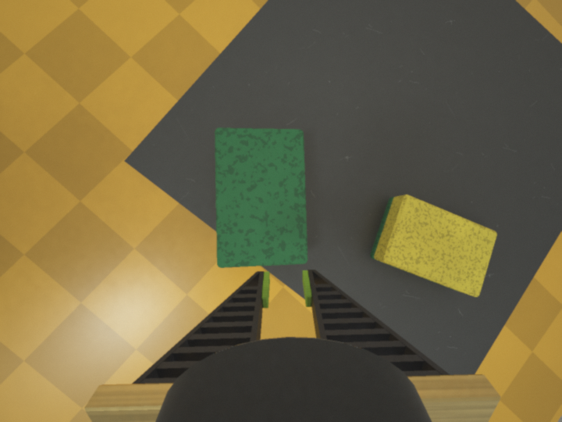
Give me the range from the camera to the sponge @ (x=260, y=197). I need it in cm. Tell me briefly.
Answer:
Roughly 17.2 cm.
Give me the range from the camera to pixel (x=205, y=110). I need it in cm. Tell me briefly.
Answer:
Roughly 19.6 cm.
Give me the range from the camera to pixel (x=158, y=66). I need it in cm. Tell me briefly.
Answer:
Roughly 19.5 cm.
